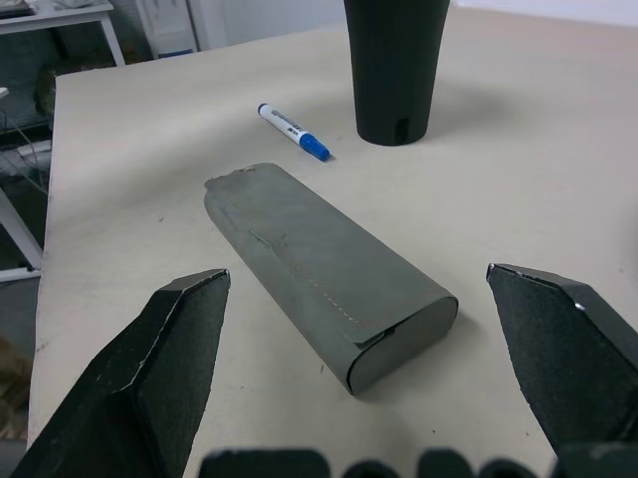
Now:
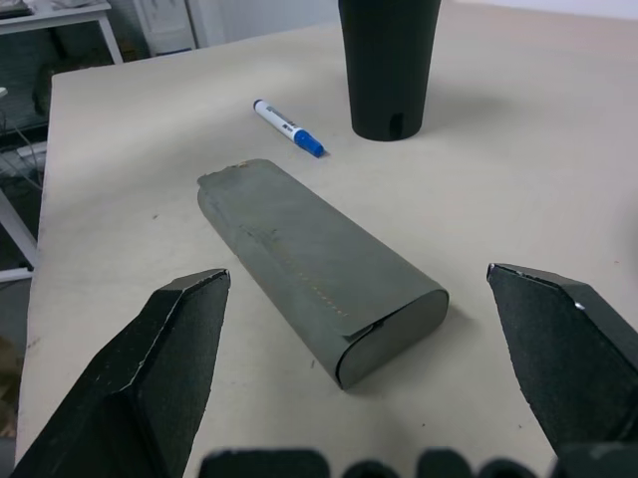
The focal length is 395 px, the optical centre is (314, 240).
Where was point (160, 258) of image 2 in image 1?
[168, 261]
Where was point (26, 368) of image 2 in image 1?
[35, 372]
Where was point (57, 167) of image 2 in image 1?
[62, 169]
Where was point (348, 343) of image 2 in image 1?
[359, 349]
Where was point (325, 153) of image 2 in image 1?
[331, 158]
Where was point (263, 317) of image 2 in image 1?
[271, 321]
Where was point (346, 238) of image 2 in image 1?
[355, 244]
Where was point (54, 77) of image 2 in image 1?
[57, 79]
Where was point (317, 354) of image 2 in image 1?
[327, 359]
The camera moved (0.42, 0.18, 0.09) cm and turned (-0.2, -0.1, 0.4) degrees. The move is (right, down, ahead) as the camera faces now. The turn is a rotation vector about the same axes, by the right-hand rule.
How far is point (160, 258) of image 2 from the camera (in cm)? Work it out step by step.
Same point in image 1: (168, 261)
Lens distortion: small
Corrected for the turn = (168, 261) rotated by (0.2, 0.1, -0.4) degrees = (169, 261)
Parallax in x = 169 - 160 = 9 px, too small to triangulate
Depth by eye ≈ 21.0 cm
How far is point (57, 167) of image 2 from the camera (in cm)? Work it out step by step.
Same point in image 1: (62, 169)
Lens distortion: small
Corrected for the turn = (62, 169) rotated by (0.2, 0.1, -0.4) degrees = (62, 169)
Parallax in x = 62 - 57 = 5 px, too small to triangulate
Depth by eye ≈ 30.6 cm
